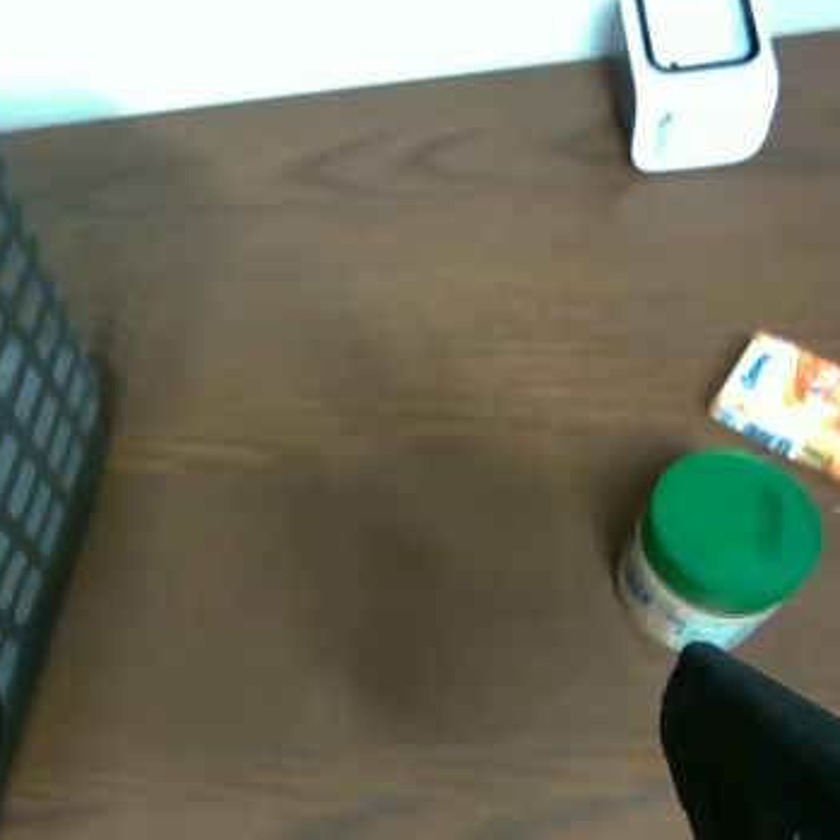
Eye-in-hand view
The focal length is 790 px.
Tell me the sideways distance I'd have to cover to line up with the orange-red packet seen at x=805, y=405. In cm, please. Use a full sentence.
Lining my fingers up with the orange-red packet seen at x=805, y=405 takes a sideways move of 24.3 cm right.
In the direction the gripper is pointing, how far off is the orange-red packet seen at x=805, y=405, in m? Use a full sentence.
Looking down the gripper's axis, the fingertips are behind the orange-red packet seen at x=805, y=405 by 0.285 m.
